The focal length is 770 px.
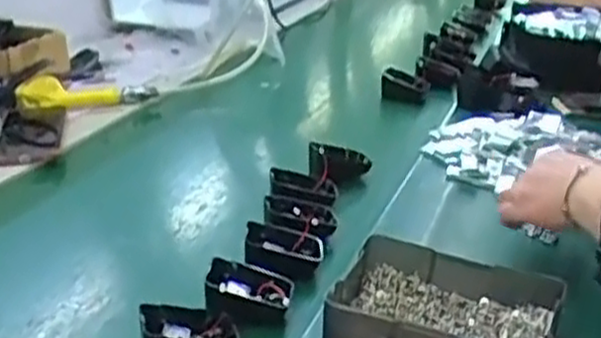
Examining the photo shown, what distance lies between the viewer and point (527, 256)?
0.771 metres

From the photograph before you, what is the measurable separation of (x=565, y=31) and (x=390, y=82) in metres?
0.344

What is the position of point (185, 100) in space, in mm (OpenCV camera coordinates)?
(-167, -100, 1136)

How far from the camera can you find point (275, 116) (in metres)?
1.336

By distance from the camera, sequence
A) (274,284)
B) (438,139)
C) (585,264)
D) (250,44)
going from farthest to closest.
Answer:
(250,44) > (438,139) > (585,264) > (274,284)

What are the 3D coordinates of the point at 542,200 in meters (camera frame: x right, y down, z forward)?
(0.204, 0.027, 0.646)

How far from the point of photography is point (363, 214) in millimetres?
869

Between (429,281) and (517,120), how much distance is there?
39.4cm

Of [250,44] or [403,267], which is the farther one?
[250,44]

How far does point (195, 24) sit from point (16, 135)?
454 mm

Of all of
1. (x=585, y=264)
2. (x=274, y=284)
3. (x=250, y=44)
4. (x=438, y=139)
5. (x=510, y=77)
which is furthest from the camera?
(x=250, y=44)

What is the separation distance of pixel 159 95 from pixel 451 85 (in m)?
0.423

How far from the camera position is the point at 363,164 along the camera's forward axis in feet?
2.874

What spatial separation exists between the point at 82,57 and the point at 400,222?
1.950 feet

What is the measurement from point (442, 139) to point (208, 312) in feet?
1.508

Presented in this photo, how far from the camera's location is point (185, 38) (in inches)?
53.25

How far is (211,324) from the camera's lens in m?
0.583

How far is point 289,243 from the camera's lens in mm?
691

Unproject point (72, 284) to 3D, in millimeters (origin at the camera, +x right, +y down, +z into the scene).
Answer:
(-194, 99, 667)

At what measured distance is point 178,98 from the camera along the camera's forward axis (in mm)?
1132

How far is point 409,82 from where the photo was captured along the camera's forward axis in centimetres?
116.2

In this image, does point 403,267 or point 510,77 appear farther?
point 510,77

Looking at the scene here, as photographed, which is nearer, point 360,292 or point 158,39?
point 360,292
